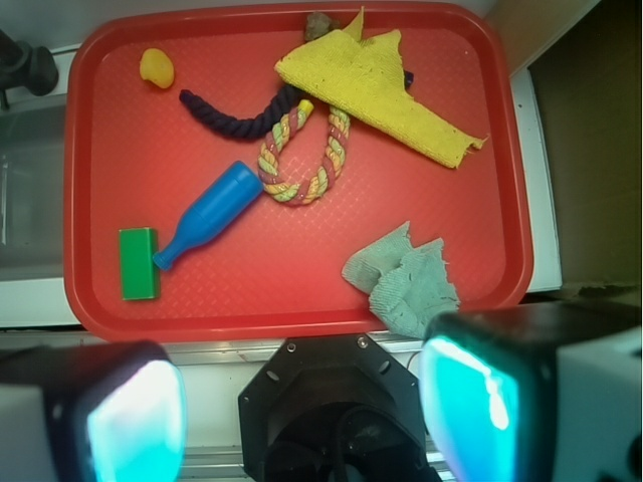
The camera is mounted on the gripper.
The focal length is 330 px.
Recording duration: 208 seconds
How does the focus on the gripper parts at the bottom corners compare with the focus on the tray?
The gripper parts are blurry, while the tray is in sharper focus.
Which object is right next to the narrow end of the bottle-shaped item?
The green block
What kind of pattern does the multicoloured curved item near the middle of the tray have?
It has a twisted, rope-like pattern of coloured strands.
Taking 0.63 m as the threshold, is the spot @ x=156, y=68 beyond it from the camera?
No.
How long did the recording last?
208 seconds
